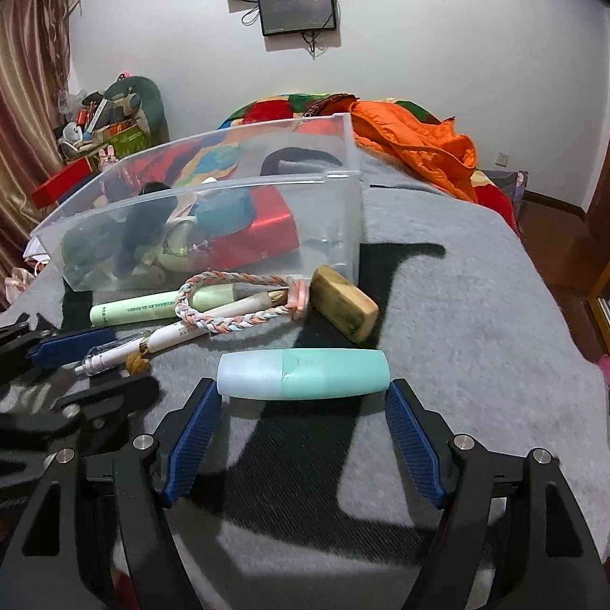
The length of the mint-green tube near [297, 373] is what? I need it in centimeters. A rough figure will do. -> Looks like 7 centimetres.
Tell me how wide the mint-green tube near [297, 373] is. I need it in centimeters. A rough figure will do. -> 2 centimetres wide.
